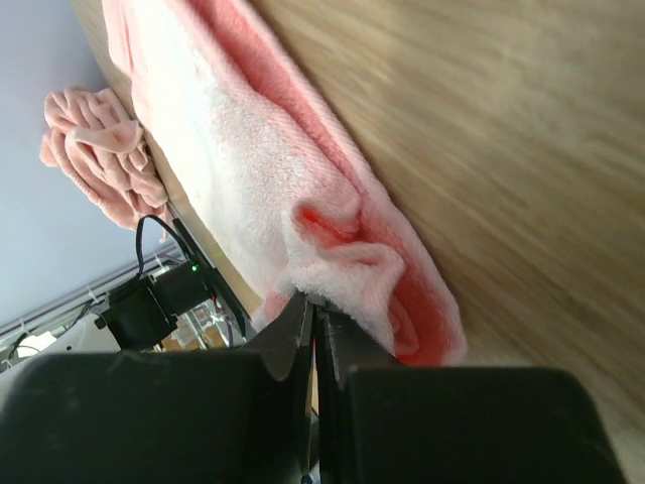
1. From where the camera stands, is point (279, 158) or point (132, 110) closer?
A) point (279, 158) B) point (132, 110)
A
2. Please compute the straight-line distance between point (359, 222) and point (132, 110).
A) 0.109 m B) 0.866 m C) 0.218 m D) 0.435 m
D
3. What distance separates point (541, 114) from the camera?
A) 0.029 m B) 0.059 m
B
